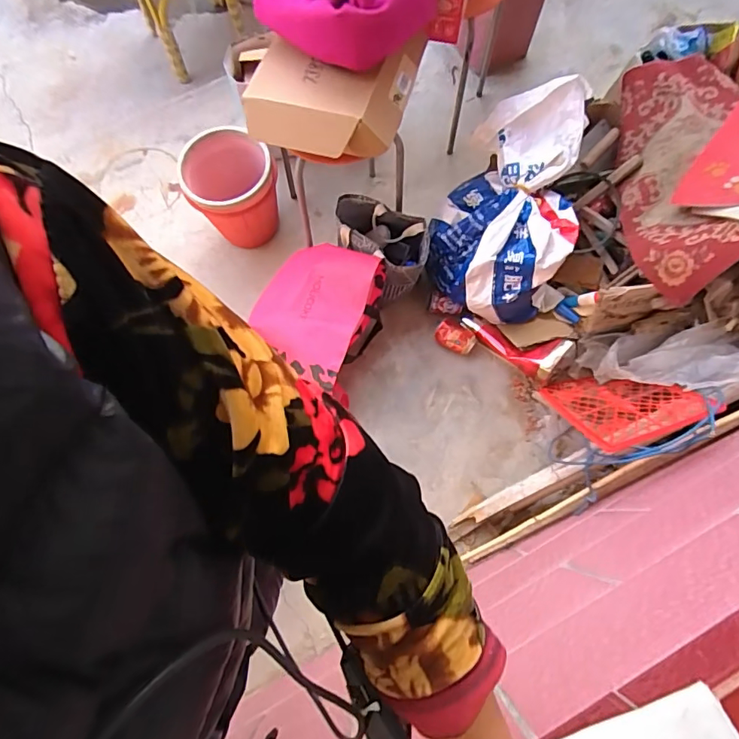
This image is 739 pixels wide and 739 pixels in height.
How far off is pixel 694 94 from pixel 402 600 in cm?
150.0

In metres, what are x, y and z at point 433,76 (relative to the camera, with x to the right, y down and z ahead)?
(0.219, -1.008, 1.655)

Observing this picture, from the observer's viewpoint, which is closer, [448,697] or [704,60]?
[448,697]

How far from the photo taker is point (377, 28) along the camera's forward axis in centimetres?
88.8

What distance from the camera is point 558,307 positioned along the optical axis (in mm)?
1352

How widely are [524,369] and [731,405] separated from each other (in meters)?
0.46

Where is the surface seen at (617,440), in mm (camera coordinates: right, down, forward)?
(560, 160, 1086)

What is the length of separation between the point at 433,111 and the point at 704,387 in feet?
4.12

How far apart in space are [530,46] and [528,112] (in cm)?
75.8

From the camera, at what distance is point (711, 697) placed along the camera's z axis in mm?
359

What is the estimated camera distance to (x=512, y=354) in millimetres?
1312

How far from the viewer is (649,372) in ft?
3.90

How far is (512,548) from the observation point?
1.15 metres

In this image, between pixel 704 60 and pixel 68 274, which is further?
pixel 704 60

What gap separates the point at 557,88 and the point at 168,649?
4.247ft

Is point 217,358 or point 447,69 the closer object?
point 217,358

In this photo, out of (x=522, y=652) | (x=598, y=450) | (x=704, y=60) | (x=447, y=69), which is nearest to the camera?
(x=522, y=652)

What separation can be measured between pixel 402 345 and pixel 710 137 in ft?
3.03

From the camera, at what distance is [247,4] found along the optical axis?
180.6 centimetres

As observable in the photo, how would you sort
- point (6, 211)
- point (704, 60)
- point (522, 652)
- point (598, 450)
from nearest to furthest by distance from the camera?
point (6, 211)
point (522, 652)
point (598, 450)
point (704, 60)

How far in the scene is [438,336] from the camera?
1.35 m

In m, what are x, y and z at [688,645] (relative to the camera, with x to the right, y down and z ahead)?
(0.291, 0.251, 0.438)

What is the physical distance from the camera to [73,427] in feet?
0.46
